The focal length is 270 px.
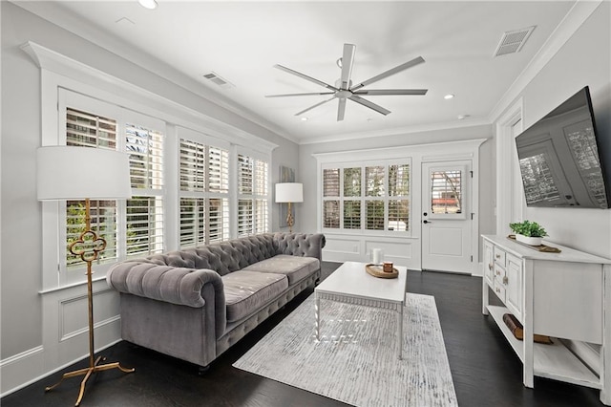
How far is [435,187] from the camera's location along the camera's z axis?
16.1ft

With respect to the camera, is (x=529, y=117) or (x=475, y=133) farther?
(x=475, y=133)

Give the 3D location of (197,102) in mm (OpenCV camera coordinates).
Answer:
(-1359, -1263, 3352)

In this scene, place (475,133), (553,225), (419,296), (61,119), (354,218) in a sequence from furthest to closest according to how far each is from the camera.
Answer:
(354,218) → (475,133) → (419,296) → (553,225) → (61,119)

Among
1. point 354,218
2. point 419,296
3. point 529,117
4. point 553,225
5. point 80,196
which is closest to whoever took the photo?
point 80,196

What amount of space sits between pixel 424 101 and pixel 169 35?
328 centimetres

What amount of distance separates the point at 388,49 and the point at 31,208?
10.4 ft

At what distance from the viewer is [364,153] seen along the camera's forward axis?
5473 millimetres

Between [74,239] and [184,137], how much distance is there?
1.54 metres

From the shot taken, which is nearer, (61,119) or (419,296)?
(61,119)

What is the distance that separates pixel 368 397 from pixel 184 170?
2872 millimetres

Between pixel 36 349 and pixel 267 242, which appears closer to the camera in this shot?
pixel 36 349

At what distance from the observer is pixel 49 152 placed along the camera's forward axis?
65.6 inches

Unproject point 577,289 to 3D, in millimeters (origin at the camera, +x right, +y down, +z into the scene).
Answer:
(1739, 547, 1711)

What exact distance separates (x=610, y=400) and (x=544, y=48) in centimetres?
281

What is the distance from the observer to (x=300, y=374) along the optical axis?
197 centimetres

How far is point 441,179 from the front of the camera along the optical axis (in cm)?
488

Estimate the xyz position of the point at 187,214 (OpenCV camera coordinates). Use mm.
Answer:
(-1429, 133, 3238)

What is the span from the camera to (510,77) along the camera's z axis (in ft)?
10.2

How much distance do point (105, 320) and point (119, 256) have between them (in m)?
0.55

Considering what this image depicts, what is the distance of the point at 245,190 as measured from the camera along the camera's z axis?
14.2 ft

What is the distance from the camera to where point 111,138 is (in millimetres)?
2414

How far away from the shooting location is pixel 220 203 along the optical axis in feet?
12.3
